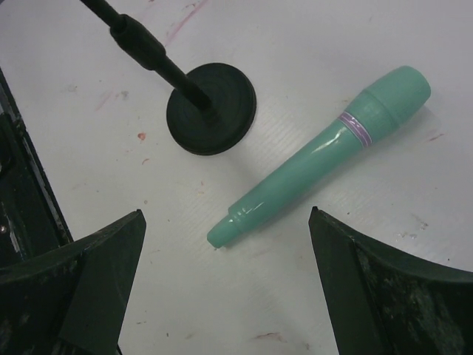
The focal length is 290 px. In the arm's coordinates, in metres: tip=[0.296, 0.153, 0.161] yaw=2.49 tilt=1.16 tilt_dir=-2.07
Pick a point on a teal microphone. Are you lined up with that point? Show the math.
Teal microphone: at (392, 100)
Going straight down, the gripper lands at: (283, 235)
Offset right in the image ≈ 0.103 m
Offset up in the image ≈ 0.100 m
Image right, in the arm's axes = (cos(yaw), sin(yaw)) = (cos(2.49), sin(2.49)) = (-0.795, 0.606)
Image up, in the arm's axes = (-sin(yaw), cos(yaw)) = (-0.606, -0.795)
Move = offset right * image right + offset up * image up = 0.103 * (-0.795, 0.606) + 0.100 * (-0.606, -0.795) = (-0.142, -0.017) m
Goal = tip + move = (0.296, 0.153) + (-0.142, -0.017) = (0.154, 0.136) m
Distance to move = sqrt((-0.142)^2 + (-0.017)^2) = 0.143 m
Lined up (within 0.02 m)? 0.143 >= 0.02, so no
